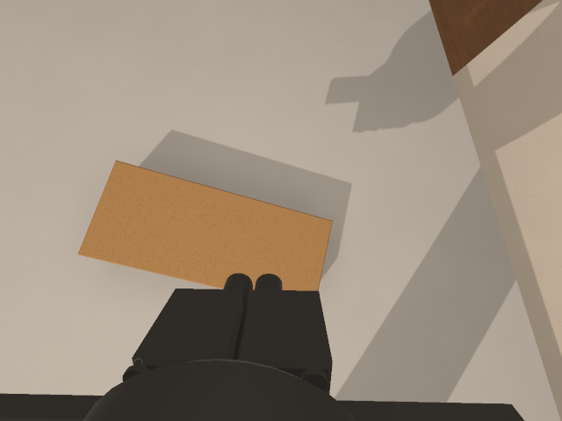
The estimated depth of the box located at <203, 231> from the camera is 18.9 cm.
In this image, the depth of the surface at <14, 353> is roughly 18.5 cm.
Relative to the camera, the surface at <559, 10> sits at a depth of 38.7 cm.
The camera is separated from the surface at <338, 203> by 24.3 cm.
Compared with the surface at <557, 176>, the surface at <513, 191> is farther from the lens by 6.7 cm.
